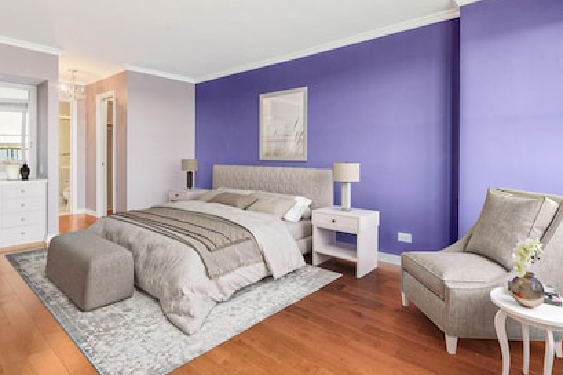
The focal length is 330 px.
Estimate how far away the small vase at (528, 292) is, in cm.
165.6
